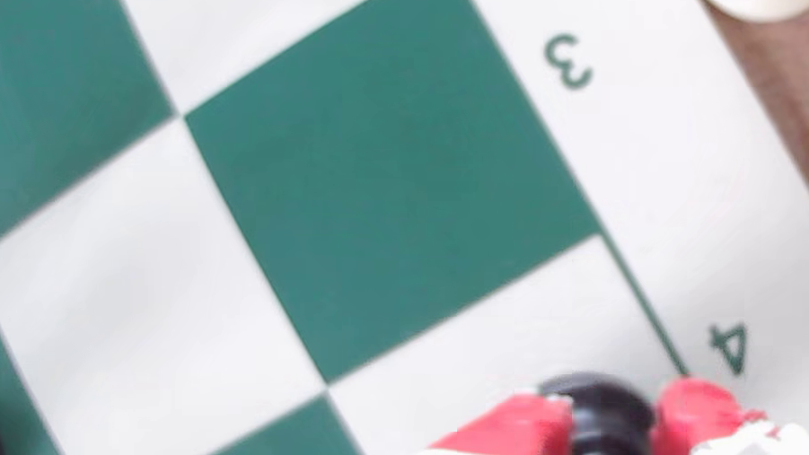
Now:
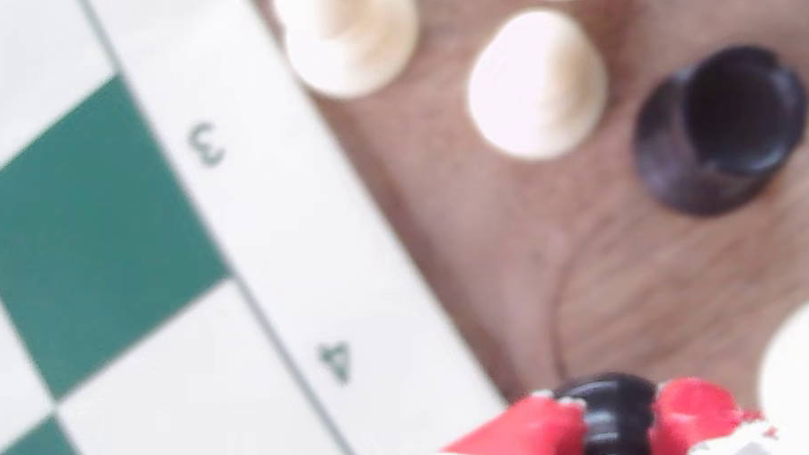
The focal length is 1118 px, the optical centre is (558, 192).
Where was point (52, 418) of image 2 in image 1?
[321, 402]
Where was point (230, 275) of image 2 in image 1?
[596, 234]
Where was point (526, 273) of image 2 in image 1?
out of view
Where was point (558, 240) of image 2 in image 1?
out of view
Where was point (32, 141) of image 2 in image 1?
[309, 37]
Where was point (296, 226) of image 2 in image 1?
[685, 176]
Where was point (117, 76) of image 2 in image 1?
out of view
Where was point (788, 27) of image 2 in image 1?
out of view
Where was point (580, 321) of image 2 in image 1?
out of view
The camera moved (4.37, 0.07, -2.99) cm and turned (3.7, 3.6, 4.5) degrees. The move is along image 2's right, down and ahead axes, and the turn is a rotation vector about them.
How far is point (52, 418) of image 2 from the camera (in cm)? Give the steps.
Match in image 1: (321, 402)
Lens distortion: too large to triangulate
Depth ≈ 15.2 cm
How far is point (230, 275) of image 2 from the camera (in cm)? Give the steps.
Match in image 1: (596, 234)
Lens distortion: too large to triangulate
Depth ≈ 15.4 cm
